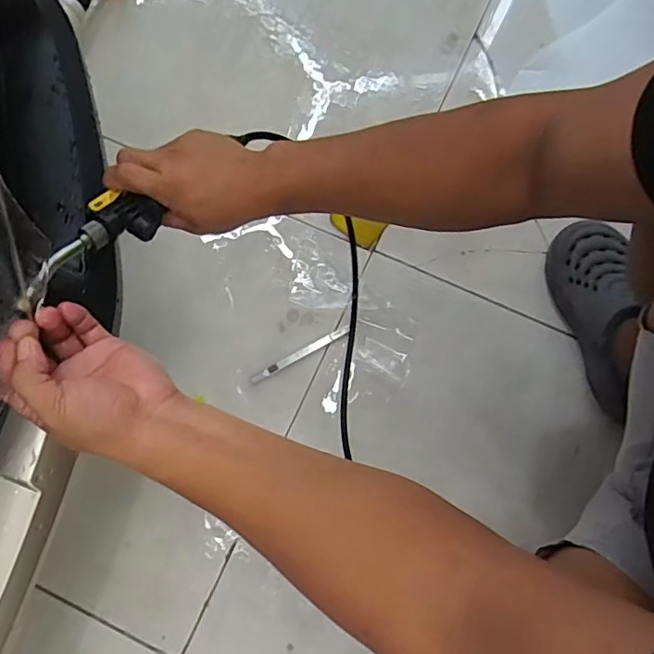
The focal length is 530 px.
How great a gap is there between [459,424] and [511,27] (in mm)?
559

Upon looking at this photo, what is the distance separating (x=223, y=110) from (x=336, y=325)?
376mm

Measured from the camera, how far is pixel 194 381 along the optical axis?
0.703 m

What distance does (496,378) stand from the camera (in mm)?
716

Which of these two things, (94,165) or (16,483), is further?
(94,165)

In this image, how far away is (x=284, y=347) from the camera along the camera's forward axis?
71.6cm

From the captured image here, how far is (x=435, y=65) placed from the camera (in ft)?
2.669

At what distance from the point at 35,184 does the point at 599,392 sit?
65.3 cm

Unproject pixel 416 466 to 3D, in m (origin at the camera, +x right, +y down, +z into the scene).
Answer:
(0.115, 0.180, 0.686)

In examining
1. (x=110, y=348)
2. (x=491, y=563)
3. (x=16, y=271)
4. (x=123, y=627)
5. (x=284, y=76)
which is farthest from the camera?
(x=284, y=76)

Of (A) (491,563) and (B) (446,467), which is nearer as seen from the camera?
(A) (491,563)

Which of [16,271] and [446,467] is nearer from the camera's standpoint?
[16,271]

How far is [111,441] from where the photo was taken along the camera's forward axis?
33.4 centimetres

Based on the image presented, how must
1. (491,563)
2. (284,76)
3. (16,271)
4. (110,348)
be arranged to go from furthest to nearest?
(284,76)
(110,348)
(16,271)
(491,563)

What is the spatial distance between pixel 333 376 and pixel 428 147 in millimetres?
376

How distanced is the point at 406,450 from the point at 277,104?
53.5 cm

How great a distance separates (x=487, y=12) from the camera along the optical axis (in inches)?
31.16

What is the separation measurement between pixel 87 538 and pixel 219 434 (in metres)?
0.447

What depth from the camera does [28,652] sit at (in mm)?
638

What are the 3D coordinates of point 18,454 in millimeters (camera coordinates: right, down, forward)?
(-242, 100, 403)

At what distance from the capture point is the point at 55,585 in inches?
25.83

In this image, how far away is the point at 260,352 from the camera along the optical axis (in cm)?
71.5

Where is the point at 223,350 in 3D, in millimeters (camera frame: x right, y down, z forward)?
(-139, 32, 713)
